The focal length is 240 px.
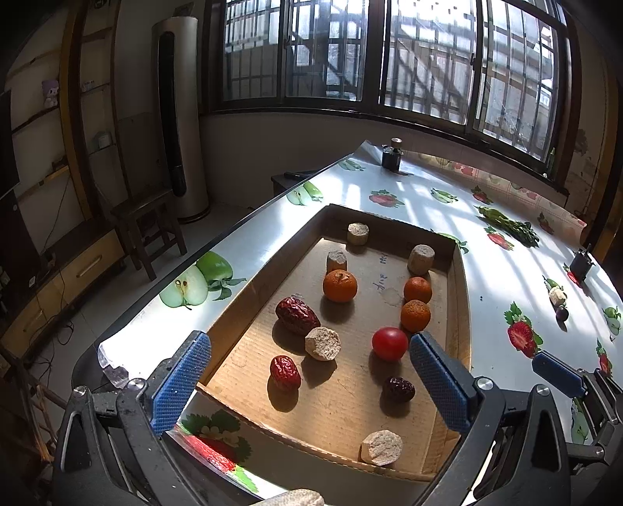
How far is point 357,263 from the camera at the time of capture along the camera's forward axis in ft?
0.983

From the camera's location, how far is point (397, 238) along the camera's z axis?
325 millimetres

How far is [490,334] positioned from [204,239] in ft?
5.612

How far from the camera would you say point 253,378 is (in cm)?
17.9

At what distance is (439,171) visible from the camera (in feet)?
2.084

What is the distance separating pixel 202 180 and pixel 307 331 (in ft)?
6.297

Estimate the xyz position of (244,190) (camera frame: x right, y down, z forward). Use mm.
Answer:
(-531, -579, 1809)

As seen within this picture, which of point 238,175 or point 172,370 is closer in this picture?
point 172,370

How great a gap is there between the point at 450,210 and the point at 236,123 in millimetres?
1611

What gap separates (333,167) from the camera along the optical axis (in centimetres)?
53.8

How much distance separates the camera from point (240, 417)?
0.120 metres

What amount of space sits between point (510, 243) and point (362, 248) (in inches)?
14.19

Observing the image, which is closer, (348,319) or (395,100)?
(348,319)

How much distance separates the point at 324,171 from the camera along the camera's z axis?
50.4 centimetres

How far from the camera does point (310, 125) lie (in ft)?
4.275

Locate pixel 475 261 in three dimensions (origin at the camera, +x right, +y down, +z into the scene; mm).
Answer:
(266, -2, 320)

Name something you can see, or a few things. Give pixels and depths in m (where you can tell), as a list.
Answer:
- shallow cardboard tray (461, 311): 0.208 m
- wooden stool (141, 202): 1.102 m
- red tomato (389, 343): 0.182 m
- dark grape (562, 312)
